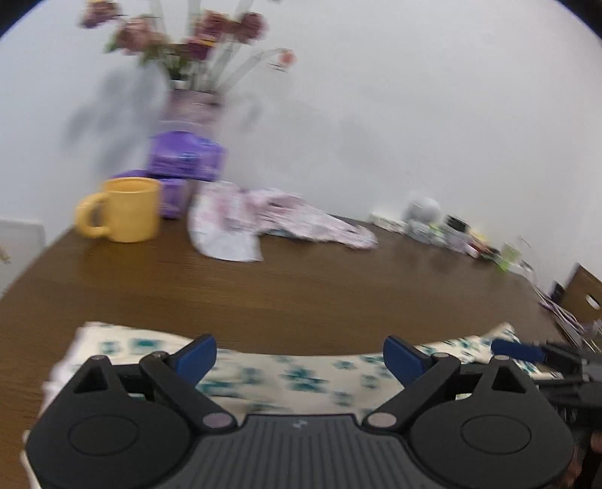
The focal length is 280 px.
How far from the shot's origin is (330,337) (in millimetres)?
295

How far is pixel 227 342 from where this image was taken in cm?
24.9

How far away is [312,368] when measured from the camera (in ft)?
0.73

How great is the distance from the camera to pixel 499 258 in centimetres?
86.0

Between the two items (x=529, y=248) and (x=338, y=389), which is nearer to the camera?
(x=338, y=389)

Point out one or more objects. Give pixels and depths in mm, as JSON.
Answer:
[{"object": "crumpled pink-print garment", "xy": [271, 222], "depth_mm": 502}, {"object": "brown table", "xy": [301, 286], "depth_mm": 374}, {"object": "yellow mug", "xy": [124, 214], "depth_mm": 328}]

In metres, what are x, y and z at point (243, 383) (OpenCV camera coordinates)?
(-0.040, 0.078, 0.184)

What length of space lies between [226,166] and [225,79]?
0.748 ft

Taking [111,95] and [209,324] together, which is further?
[111,95]

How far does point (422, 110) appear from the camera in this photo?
2.156 feet

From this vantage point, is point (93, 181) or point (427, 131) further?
point (427, 131)

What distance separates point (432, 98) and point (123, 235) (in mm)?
844

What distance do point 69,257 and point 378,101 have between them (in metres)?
0.77

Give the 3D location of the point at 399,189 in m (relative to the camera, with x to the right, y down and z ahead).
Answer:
(0.290, -0.248, 0.772)

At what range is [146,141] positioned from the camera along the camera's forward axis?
0.57 metres

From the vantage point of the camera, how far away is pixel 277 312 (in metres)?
0.31

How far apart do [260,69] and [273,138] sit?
7.50 inches

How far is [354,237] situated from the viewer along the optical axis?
57.9 cm
